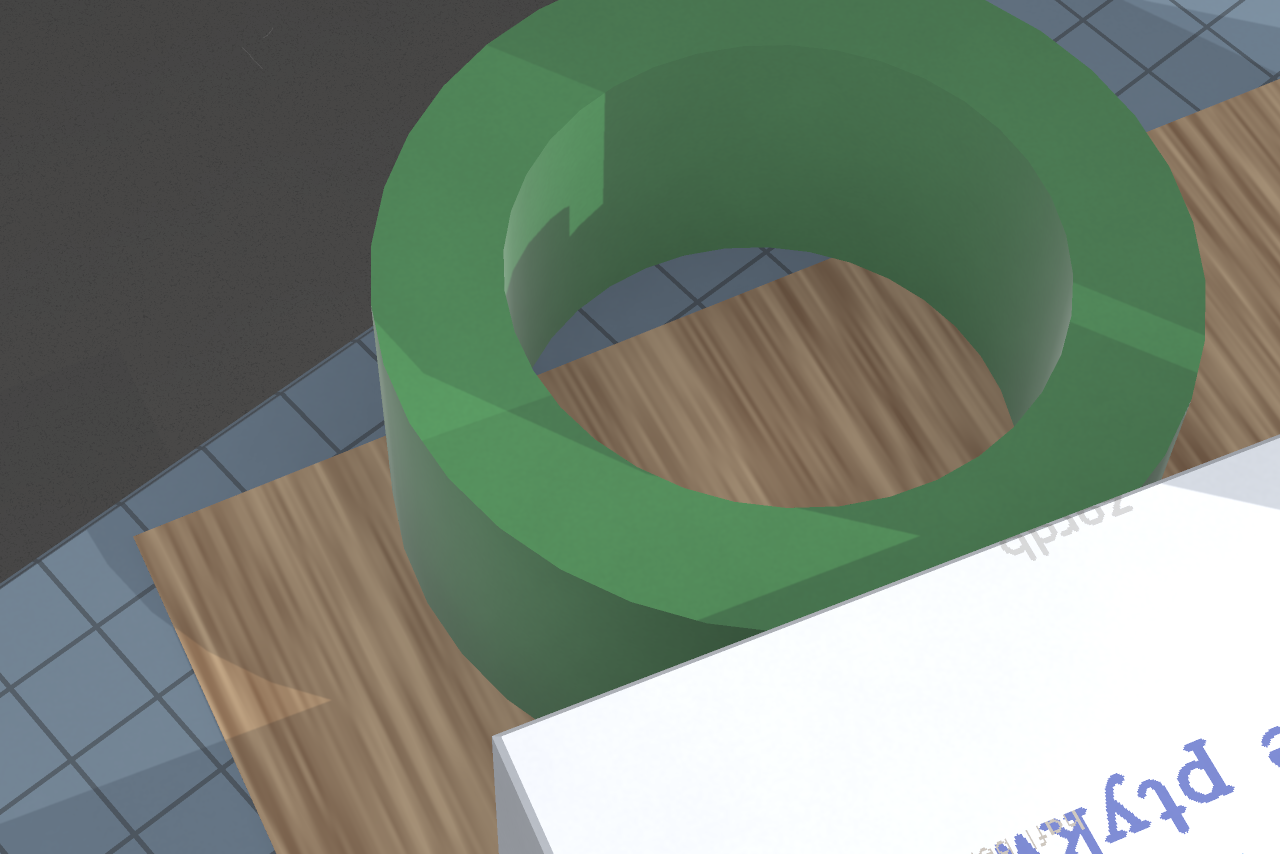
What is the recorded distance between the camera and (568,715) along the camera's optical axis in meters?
0.276

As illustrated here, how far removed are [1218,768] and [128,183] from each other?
4.328 ft

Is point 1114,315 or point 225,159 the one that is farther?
point 225,159

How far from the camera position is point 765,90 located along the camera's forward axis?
36.8 centimetres

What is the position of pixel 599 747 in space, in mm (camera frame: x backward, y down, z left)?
(-274, 34, 4)

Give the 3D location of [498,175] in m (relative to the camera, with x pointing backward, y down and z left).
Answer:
(-0.346, -0.034, 0.019)

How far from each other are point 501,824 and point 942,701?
0.053 m

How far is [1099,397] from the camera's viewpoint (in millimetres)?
329

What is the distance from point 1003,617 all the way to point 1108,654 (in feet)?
0.040

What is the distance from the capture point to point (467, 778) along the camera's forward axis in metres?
0.351

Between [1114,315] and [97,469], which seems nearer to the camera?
[1114,315]

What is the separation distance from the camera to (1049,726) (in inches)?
10.88

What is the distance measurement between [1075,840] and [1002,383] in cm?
12.7

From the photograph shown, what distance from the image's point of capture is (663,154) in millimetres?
375

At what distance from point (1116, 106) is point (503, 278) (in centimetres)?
9.0

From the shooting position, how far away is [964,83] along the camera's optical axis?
357mm

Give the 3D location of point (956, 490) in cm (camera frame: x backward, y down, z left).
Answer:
(-32.1, 0.8, -4.0)

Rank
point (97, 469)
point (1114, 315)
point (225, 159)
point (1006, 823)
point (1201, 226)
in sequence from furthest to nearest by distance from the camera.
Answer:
point (225, 159) > point (97, 469) > point (1201, 226) > point (1114, 315) > point (1006, 823)

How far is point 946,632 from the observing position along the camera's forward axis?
282 mm

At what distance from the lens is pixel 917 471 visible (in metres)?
0.379

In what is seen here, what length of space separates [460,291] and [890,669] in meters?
0.088

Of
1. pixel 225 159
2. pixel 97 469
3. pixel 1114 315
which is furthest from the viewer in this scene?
pixel 225 159
